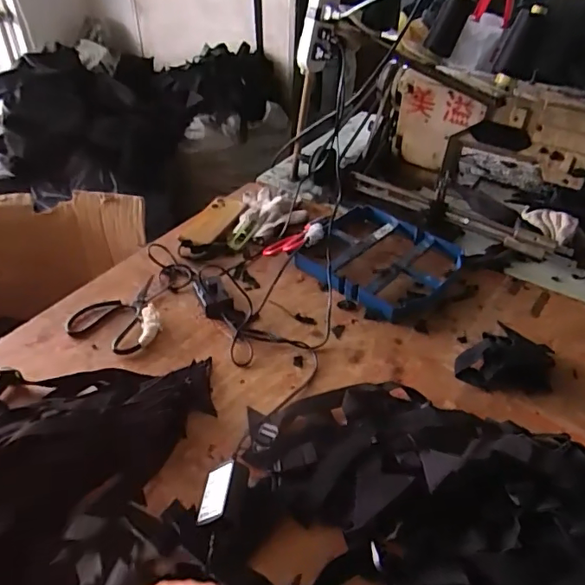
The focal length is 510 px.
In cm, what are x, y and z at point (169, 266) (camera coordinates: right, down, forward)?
(-21.1, -4.4, 87.3)

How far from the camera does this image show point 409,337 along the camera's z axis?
30.77 inches

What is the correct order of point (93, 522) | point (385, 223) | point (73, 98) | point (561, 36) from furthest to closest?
point (561, 36) > point (73, 98) > point (385, 223) > point (93, 522)

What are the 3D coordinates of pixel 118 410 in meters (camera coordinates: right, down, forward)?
(-0.212, 0.143, 0.618)

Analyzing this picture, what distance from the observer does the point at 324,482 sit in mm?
581

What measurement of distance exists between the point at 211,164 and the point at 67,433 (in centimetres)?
112.8

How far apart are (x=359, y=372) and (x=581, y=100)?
667 millimetres

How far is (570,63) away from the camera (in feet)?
5.795

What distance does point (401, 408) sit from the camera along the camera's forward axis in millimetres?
639

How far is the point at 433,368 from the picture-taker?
0.736 metres

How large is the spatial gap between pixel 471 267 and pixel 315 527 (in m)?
0.549

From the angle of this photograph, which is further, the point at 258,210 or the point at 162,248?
the point at 258,210

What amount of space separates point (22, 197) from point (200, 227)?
1.924 feet

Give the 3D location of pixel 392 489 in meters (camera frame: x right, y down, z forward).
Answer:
(0.109, 0.215, 0.556)

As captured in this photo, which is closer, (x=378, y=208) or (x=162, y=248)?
(x=162, y=248)

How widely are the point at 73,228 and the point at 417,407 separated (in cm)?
98.3

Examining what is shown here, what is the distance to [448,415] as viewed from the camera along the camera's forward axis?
24.55 inches

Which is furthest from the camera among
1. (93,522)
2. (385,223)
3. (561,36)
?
(561,36)

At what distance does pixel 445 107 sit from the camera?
1.024 metres

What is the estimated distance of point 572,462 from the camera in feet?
1.787

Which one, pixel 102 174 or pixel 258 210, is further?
pixel 102 174

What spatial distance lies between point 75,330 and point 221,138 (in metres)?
0.954

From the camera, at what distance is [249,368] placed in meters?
0.728
